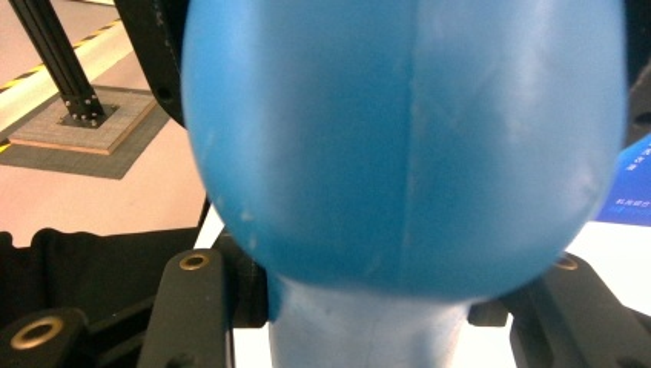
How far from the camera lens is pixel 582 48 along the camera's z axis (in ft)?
0.142

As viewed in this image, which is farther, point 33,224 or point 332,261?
point 33,224

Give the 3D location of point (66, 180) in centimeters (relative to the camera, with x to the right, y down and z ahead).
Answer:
(-85.8, -1.1, 110.1)

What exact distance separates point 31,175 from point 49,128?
0.238 m

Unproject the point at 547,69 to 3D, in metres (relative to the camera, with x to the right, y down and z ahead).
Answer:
(0.029, -0.015, 0.043)

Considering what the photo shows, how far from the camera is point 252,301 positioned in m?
0.077

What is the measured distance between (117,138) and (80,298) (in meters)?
1.119

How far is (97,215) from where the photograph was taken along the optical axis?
1.009 m

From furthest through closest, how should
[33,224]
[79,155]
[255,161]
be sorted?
[79,155] > [33,224] > [255,161]

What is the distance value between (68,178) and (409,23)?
137.7 centimetres

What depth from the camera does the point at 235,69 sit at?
0.149 ft

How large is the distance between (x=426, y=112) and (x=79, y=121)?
62.49 inches

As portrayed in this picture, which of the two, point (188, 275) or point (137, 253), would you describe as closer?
point (188, 275)

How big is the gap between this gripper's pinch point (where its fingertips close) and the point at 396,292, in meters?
0.060

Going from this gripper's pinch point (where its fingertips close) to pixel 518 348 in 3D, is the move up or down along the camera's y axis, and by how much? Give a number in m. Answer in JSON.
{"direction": "down", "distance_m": 0.028}

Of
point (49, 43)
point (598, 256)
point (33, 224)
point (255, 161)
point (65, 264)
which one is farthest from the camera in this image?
point (49, 43)

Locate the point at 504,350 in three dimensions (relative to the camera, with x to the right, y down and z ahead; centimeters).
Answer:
(10.9, 10.1, 20.0)

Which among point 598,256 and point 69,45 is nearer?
point 598,256

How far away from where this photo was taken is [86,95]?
1239 mm

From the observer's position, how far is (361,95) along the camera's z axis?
42 mm

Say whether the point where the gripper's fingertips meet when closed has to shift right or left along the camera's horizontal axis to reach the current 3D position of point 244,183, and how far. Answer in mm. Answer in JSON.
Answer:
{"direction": "left", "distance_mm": 21}

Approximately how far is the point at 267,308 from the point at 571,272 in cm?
6.7

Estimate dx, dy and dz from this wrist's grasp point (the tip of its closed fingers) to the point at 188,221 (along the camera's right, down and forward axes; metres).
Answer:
(-0.425, 0.109, 0.900)

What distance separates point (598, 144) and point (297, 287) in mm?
52

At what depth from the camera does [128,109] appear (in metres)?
1.367

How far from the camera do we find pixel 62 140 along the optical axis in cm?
120.5

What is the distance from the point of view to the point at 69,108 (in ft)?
4.081
